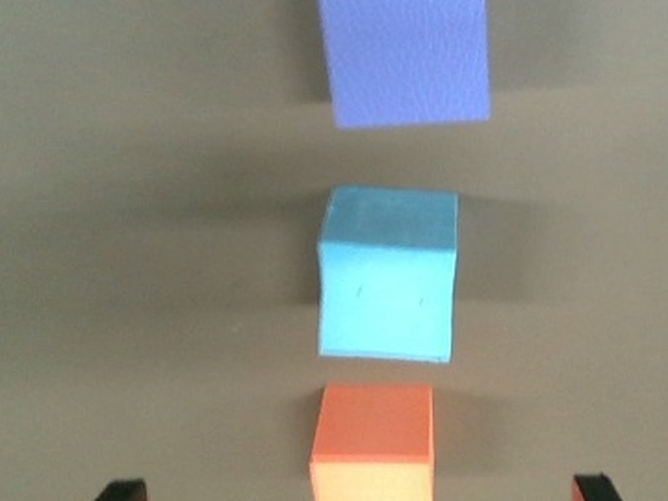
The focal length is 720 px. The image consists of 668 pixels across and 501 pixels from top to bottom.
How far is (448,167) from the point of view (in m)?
0.348

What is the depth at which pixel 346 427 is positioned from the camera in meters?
0.399

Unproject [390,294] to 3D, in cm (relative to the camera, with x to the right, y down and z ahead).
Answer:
(2.6, 1.9, 32.1)

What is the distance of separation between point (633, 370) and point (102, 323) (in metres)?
0.303

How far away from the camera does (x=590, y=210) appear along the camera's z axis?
347 mm

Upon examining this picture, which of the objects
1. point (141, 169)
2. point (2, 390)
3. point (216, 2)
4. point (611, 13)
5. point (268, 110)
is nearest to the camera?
point (611, 13)

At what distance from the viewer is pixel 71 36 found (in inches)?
13.46

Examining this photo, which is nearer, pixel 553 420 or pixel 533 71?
pixel 533 71

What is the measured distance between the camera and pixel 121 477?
491 millimetres

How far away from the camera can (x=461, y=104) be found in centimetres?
27.2

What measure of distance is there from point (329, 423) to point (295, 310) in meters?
0.065

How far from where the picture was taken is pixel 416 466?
37.0 centimetres

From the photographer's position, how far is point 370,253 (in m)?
0.315

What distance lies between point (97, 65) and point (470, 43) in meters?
0.184

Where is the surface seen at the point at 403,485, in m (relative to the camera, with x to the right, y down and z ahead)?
(0.037, 0.122, 0.376)

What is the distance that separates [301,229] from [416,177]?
0.220ft

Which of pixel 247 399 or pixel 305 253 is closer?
pixel 305 253

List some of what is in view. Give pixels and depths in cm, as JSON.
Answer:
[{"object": "purple block", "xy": [405, 34], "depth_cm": 26.1}, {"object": "orange block", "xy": [373, 462], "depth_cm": 37.5}, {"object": "blue block", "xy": [388, 273], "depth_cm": 31.7}]
